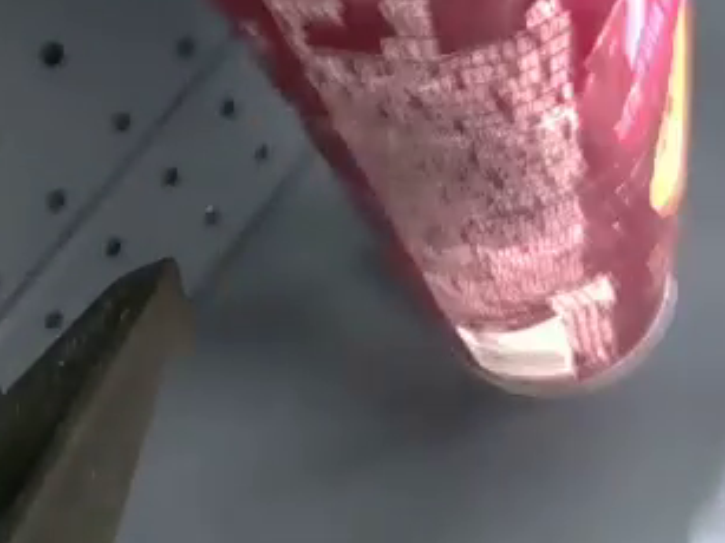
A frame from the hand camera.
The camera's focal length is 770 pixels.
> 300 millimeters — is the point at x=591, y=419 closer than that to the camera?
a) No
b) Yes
b
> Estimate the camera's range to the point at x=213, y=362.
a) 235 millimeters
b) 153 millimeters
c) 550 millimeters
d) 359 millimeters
a
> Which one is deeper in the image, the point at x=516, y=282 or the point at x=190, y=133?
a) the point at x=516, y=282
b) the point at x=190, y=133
b
